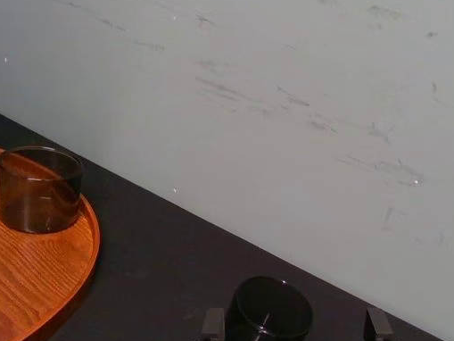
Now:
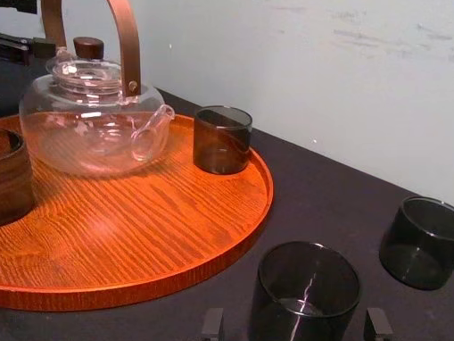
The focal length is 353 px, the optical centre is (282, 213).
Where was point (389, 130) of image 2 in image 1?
[250, 188]
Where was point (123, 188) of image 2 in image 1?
out of view
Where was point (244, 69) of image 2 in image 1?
[96, 101]
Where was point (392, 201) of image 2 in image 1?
[247, 266]
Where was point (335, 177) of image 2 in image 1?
[189, 236]
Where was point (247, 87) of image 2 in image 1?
[99, 121]
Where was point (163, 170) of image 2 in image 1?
out of view
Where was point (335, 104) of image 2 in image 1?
[196, 154]
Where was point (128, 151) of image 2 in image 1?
out of view
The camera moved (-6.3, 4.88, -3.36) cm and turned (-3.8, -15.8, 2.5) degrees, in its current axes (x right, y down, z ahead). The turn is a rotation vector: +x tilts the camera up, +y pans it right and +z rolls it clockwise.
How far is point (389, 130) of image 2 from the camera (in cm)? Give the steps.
Same point in image 1: (250, 188)
Lens distortion: small
Corrected for the turn = (250, 188) rotated by (3.8, 15.8, -2.5) degrees = (347, 163)
Disparity in x = 347 - 389 = -42 px
Pixels from centre = 347 - 282 = 65 px
Depth = (focal length * move right - pixels from centre * move ahead) / disparity = (353 * (-6.3) - 65 * (-3.36)) / (-42) = (-2223.9 - (-218.4)) / (-42) = -2005.5 / (-42) = 47.8 cm
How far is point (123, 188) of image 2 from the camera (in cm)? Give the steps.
Same point in image 1: out of view, so can't triangulate
Estimated depth ~ 35.5 cm
